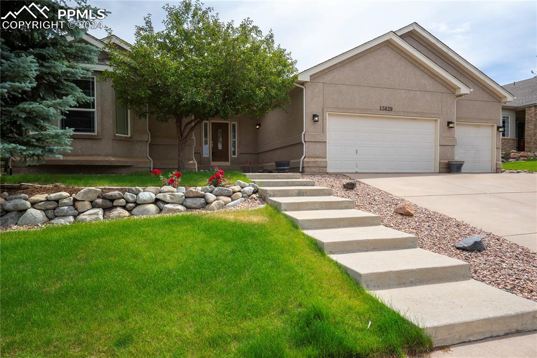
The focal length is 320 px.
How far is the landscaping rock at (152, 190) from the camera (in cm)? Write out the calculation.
Edge pixels: (145, 188), (160, 192)
Actual size ≈ 28.0 cm
Size in the image = √((160 − 145)² + (192 − 188)²) = 16 px
Distance from the camera = focal length × actual size / size in the image = 320 × 28.0 / 16 = 560.0 cm
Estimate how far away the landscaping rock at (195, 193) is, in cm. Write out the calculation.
Edge pixels: (184, 193), (205, 193)
Actual size ≈ 39.3 cm
Size in the image = 205 − 184 = 21 px
Distance from the camera = focal length × actual size / size in the image = 320 × 39.3 / 21 = 598.9 cm
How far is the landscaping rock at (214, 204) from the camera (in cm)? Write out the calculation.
Edge pixels: (206, 210), (223, 201)
Actual size ≈ 35.6 cm
Size in the image = √((223 − 206)² + (210 − 201)²) = 19 px
Distance from the camera = focal length × actual size / size in the image = 320 × 35.6 / 19 = 599.6 cm
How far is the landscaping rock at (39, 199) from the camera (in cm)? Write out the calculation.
Edge pixels: (28, 200), (48, 195)
Actual size ≈ 34.4 cm
Size in the image = √((48 − 28)² + (200 − 195)²) = 21 px
Distance from the camera = focal length × actual size / size in the image = 320 × 34.4 / 21 = 524.2 cm
